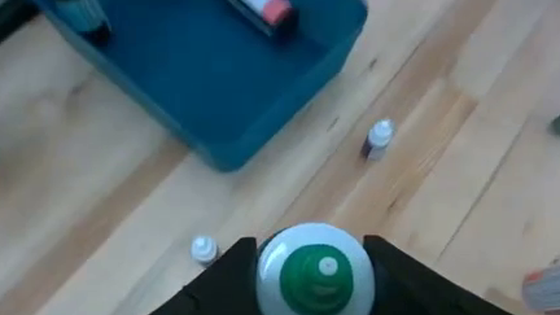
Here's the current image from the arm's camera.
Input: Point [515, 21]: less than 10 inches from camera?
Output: no
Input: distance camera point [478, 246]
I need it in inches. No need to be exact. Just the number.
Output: 13
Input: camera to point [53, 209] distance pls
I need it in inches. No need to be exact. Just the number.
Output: 14
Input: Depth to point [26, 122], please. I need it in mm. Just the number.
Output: 379
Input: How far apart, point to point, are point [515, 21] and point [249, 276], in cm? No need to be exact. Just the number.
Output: 47
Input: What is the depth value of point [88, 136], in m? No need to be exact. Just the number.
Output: 0.38
